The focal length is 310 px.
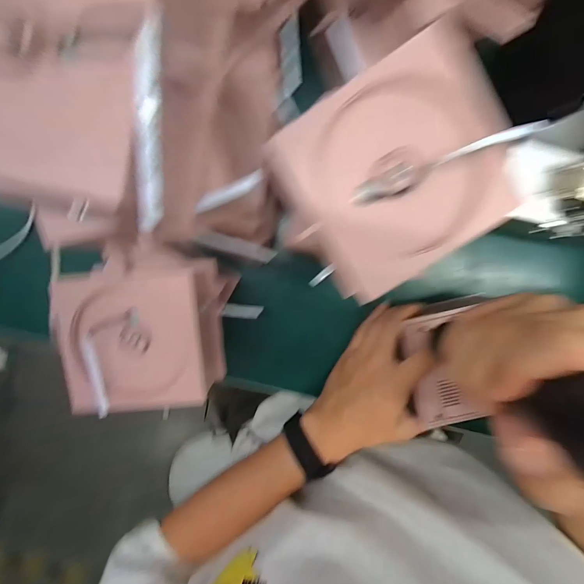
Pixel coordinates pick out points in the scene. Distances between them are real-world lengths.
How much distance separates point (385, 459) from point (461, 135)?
313 millimetres

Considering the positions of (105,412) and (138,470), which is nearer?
(105,412)

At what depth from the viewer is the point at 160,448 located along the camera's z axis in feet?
3.762

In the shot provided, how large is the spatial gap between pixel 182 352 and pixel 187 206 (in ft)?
0.424

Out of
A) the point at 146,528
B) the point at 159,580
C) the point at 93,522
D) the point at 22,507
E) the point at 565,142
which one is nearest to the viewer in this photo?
the point at 565,142

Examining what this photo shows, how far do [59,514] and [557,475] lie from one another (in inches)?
52.31

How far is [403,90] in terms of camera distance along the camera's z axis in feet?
0.533

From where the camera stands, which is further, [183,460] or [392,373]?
[183,460]

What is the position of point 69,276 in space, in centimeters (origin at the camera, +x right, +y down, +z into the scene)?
(-22.3, -1.5, 30.7)

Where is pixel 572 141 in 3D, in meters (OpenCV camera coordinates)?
(0.216, -0.116, 0.235)

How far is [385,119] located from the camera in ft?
0.544

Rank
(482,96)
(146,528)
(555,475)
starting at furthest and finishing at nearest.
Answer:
(146,528), (482,96), (555,475)

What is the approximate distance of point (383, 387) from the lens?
290 mm

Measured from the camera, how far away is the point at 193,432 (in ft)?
4.058

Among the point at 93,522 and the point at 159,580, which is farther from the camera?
the point at 93,522

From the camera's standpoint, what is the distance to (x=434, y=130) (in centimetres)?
16.7

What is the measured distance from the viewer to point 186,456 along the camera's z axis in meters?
1.053

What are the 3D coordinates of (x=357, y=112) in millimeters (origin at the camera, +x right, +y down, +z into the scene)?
(35, -96, 163)

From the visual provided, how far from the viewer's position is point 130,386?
235 mm

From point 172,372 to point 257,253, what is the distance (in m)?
0.114

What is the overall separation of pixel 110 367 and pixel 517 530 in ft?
1.165

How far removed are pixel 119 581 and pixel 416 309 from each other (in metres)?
0.385

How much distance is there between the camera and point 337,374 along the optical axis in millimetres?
332
